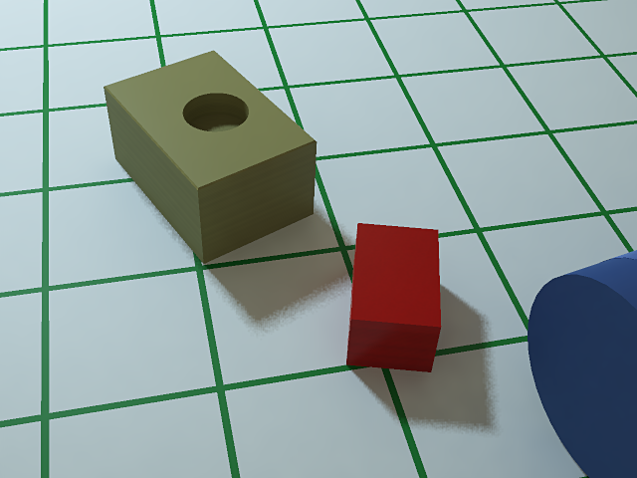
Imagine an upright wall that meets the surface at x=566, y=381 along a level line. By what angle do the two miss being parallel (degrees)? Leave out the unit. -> 0
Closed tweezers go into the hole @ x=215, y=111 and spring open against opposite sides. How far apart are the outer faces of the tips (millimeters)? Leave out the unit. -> 22
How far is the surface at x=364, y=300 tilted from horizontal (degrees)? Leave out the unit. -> 0
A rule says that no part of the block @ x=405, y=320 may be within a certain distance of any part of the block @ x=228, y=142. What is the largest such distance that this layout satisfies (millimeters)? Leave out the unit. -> 29
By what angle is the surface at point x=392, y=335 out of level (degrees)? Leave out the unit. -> 90
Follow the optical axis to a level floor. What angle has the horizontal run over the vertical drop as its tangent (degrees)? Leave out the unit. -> 46
